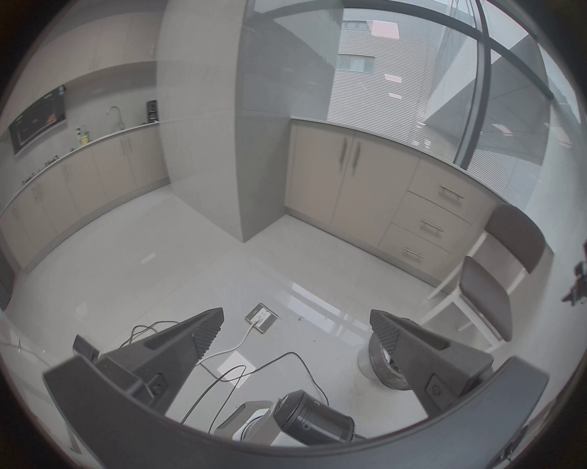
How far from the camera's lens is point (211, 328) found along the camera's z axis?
77mm

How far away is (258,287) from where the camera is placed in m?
0.829

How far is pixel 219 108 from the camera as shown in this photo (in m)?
0.592

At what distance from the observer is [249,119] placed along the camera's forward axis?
0.650 metres

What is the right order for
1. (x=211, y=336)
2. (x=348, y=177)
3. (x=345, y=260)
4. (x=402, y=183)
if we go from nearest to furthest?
(x=211, y=336) → (x=402, y=183) → (x=348, y=177) → (x=345, y=260)

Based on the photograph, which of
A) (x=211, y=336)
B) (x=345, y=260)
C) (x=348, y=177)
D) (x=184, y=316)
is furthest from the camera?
(x=345, y=260)

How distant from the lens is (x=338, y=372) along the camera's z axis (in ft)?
1.732

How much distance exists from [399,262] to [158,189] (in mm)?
2648

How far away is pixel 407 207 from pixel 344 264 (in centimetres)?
53.5

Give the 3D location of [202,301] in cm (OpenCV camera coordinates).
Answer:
(-46.2, 34.9, 70.6)

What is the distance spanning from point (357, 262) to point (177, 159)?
5.404 ft

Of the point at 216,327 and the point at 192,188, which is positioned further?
the point at 192,188

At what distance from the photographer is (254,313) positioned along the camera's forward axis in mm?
709

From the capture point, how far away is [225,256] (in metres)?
0.959

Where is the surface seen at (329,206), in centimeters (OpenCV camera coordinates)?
(25.5, -19.3, 108.6)

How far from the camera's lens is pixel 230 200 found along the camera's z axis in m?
0.893

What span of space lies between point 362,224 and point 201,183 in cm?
116.0

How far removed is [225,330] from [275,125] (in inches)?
43.80

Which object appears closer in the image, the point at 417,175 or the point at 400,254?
the point at 417,175

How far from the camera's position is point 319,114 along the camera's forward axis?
3.689ft

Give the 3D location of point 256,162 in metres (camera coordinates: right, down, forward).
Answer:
(-0.203, -0.404, 0.835)

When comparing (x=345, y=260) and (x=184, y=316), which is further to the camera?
(x=345, y=260)

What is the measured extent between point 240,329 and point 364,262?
0.896 metres
